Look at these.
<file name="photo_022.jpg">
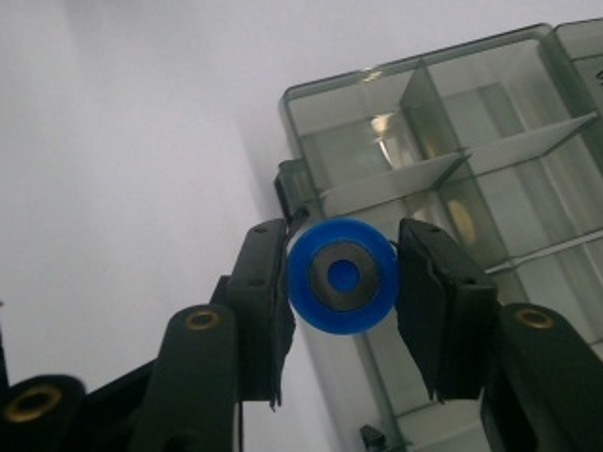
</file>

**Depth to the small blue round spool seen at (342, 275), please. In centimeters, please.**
8.9 centimetres

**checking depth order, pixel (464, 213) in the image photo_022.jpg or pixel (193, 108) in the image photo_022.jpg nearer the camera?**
pixel (464, 213) in the image photo_022.jpg

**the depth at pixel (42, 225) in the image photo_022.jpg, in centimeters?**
19.7 centimetres

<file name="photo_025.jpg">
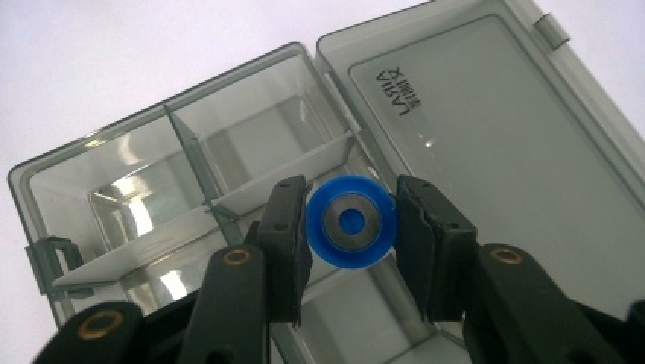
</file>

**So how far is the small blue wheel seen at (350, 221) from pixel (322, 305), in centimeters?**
8.5 centimetres

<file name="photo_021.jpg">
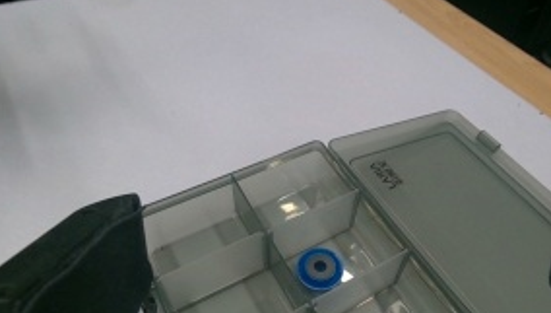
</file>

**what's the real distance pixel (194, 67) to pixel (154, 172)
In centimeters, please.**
13.2 centimetres

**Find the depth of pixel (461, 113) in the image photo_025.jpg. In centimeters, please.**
17.6 centimetres

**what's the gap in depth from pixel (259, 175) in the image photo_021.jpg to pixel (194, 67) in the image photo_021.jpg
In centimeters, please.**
13.5 centimetres

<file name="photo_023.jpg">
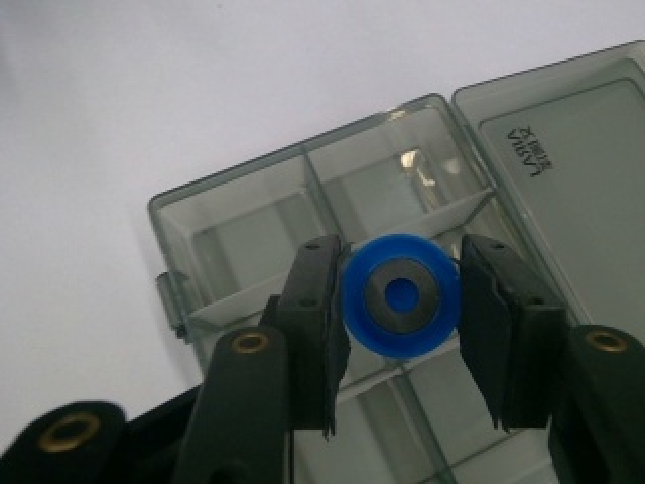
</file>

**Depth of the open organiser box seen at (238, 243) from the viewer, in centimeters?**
21.2 centimetres

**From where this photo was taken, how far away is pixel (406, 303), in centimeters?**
8.9 centimetres

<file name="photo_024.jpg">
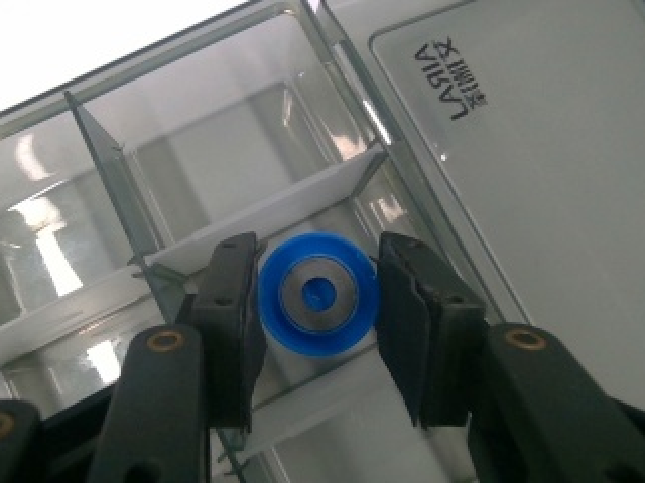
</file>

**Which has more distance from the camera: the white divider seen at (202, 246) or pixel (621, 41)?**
pixel (621, 41)

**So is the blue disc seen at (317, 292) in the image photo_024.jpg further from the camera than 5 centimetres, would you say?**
yes

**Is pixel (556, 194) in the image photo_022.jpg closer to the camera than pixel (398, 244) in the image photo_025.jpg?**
no

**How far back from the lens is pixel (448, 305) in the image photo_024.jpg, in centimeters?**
7.1 centimetres

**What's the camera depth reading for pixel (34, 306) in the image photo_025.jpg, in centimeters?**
15.6 centimetres

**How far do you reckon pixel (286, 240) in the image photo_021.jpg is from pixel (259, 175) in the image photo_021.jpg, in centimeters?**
4.8 centimetres

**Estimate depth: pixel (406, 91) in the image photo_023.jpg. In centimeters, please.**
23.4 centimetres

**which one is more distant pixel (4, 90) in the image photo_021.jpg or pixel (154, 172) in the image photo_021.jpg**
pixel (4, 90) in the image photo_021.jpg

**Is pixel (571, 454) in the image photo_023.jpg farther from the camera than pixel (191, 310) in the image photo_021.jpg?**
no

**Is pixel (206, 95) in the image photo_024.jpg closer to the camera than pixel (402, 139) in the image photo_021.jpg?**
yes

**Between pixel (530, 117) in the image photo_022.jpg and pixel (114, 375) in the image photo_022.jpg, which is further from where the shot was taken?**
pixel (530, 117) in the image photo_022.jpg

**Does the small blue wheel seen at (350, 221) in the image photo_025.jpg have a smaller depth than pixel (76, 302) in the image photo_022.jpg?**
yes

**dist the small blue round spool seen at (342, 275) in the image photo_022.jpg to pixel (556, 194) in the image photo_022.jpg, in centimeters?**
17.3 centimetres

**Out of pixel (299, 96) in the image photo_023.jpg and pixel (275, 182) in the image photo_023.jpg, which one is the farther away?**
pixel (299, 96) in the image photo_023.jpg

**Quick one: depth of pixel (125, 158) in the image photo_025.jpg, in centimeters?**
15.7 centimetres

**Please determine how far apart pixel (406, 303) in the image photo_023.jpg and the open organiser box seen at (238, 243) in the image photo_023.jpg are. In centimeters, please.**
13.6 centimetres

